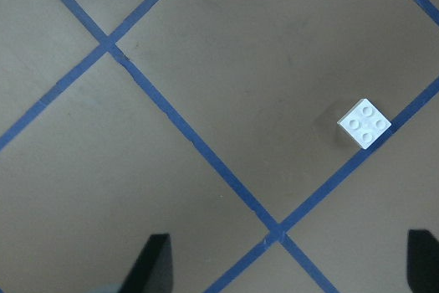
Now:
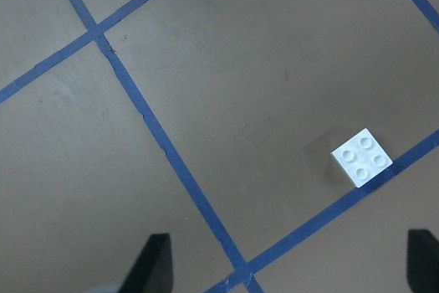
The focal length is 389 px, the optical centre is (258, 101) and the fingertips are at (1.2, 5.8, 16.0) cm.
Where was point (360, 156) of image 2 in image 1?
[364, 122]
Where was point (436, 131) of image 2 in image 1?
[423, 91]
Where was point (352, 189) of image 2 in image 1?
[359, 150]
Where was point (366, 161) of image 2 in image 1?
[369, 127]
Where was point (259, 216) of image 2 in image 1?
[284, 184]
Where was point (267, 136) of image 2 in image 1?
[280, 116]
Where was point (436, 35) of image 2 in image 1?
[415, 6]
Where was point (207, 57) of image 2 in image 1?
[216, 53]
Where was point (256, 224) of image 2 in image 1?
[282, 191]
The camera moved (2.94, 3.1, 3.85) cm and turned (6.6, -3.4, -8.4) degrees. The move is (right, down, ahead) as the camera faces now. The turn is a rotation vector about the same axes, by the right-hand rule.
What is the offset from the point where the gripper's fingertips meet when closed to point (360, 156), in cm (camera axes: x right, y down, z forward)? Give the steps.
In image 1: (364, 122)
Lens distortion: small
Corrected for the turn = (364, 122) rotated by (-6.6, 3.4, 8.4) degrees = (383, 186)
Parallax in y = 186 - 156 = 30 px
Pixels from centre = 186 - 101 = 85 px
Depth = (focal length * move down - pixels from centre * move ahead) / parallax = (389 * 3.1 - 85 * 3.85) / 30 = (1205.9 - 327.25) / 30 = 878.65 / 30 = 29.3 cm
Right of the camera = (x - centre x) * depth / focal length = (360 - 258) * 29.3 / 389 = 7.7 cm
Down from the camera = (y - centre y) * depth / focal length = (156 - 101) * 29.3 / 389 = 4.1 cm
Offset = (right, down, depth) - fingertips = (7.7, 4.1, 29.3) - (1.2, 5.8, 16.0) = (6.5, -1.7, 13.3) cm
Is that point where the fingertips would close? no
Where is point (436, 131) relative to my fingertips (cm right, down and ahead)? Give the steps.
In image 1: (423, 91)
Lens distortion: small
Corrected for the turn = (423, 91) rotated by (-6.6, 3.4, 8.4) degrees = (449, 163)
Parallax in y = 163 - 131 = 32 px
Pixels from centre = 163 - 101 = 62 px
Depth = (focal length * move down - pixels from centre * move ahead) / parallax = (389 * 3.1 - 62 * 3.85) / 32 = (1205.9 - 238.7) / 32 = 967.2 / 32 = 30.2 cm
Right of the camera = (x - centre x) * depth / focal length = (436 - 258) * 30.2 / 389 = 13.8 cm
Down from the camera = (y - centre y) * depth / focal length = (131 - 101) * 30.2 / 389 = 2.3 cm
Offset = (right, down, depth) - fingertips = (13.8, 2.3, 30.2) - (1.2, 5.8, 16.0) = (12.6, -3.5, 14.2) cm
Is that point where the fingertips would close? no
